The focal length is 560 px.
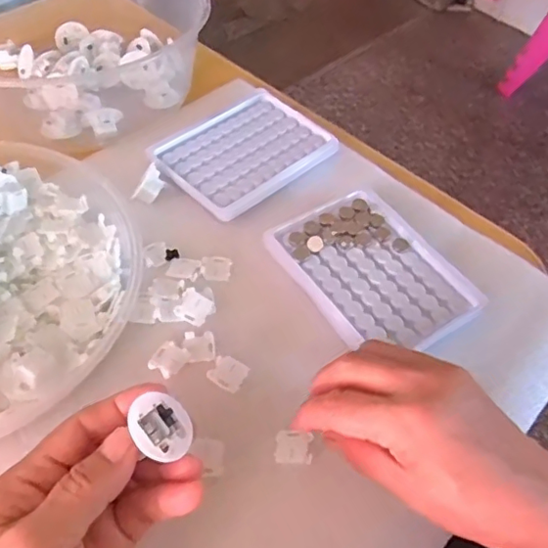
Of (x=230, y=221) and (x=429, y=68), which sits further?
(x=429, y=68)

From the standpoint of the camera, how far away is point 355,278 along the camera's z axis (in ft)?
1.248

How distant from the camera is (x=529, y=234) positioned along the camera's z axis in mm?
1478

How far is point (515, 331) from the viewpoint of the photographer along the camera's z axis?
38.7 cm

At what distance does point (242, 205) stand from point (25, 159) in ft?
0.524

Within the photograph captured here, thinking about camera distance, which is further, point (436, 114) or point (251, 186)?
point (436, 114)

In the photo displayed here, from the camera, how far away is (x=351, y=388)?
0.914 feet

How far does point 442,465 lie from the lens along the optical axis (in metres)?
0.249

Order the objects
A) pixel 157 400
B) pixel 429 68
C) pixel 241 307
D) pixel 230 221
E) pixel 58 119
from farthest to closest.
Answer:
1. pixel 429 68
2. pixel 58 119
3. pixel 230 221
4. pixel 241 307
5. pixel 157 400

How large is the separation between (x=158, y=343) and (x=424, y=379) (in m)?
0.171

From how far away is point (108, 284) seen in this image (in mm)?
356

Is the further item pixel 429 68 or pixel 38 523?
pixel 429 68

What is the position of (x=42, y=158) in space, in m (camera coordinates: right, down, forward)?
(-0.168, -0.084, 0.405)

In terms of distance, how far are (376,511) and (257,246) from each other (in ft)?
0.626

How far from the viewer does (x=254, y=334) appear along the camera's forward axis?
1.183ft

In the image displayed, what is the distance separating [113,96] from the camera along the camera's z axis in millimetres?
497

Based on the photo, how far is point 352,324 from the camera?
1.174ft

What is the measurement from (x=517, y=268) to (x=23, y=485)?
1.152 feet

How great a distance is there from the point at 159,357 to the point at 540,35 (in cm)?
184.4

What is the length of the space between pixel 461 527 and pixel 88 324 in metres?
0.231

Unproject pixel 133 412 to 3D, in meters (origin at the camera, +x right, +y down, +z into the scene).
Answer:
(-0.063, 0.062, 0.250)

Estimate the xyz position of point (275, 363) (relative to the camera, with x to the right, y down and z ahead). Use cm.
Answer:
(0.1, 5.6, 34.8)

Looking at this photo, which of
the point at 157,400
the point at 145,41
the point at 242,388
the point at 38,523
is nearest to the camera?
the point at 38,523
